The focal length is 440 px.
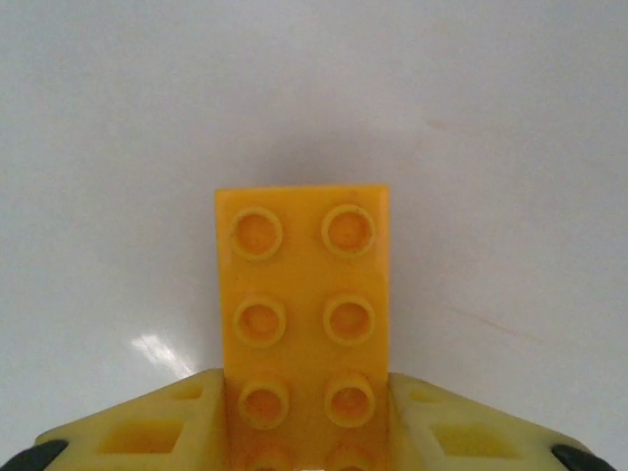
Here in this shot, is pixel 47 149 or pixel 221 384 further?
pixel 47 149

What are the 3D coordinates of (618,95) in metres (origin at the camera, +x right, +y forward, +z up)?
(0.071, 0.104, 0.033)

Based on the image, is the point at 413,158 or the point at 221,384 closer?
the point at 221,384

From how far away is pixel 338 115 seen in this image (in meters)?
0.104

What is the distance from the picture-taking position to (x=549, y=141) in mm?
105

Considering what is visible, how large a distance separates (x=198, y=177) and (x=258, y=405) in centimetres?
5.4

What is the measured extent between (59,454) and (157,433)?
0.051 feet

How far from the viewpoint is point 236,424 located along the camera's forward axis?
0.083 metres

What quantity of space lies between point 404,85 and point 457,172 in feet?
0.079

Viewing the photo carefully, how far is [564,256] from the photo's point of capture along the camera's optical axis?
4.28 inches

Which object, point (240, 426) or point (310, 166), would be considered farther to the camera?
point (310, 166)

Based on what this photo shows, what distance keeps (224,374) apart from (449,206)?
6.4cm

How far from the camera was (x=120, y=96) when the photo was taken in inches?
4.03

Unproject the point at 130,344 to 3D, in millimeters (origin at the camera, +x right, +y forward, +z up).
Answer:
(-47, 110, -28)

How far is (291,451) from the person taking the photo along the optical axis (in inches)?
3.35

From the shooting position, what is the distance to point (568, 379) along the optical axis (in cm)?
11.3

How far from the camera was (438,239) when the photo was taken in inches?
4.25

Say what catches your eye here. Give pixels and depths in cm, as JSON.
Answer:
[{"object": "yellow brick", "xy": [302, 294], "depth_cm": 8.2}, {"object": "white table", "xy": [305, 71], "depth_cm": 10.2}]
